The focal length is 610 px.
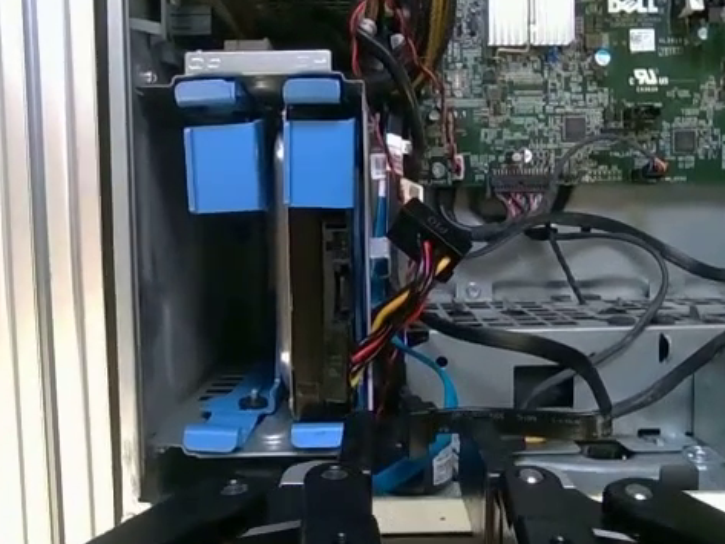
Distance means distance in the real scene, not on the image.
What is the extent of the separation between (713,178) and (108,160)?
0.977 feet

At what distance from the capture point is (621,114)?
31.3 cm

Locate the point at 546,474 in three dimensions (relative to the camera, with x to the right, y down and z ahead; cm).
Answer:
(3.4, 3.7, 11.2)

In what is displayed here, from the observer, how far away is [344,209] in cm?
18.7

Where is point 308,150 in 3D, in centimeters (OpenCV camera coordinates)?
(-1.6, -3.7, 18.3)

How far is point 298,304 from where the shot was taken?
0.193 meters

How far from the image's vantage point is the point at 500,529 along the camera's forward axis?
4.20 inches

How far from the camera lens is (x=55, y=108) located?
0.335 m

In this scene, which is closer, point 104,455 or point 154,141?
point 154,141

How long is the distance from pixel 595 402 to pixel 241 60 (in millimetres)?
182

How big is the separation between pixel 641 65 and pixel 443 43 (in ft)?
0.406

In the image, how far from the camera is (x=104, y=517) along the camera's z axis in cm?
34.6

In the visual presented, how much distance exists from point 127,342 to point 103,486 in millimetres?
210

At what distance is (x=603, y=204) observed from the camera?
1.074ft

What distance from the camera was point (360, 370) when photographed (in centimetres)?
18.7

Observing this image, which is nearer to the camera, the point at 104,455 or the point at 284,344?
the point at 284,344

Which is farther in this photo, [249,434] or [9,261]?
[9,261]
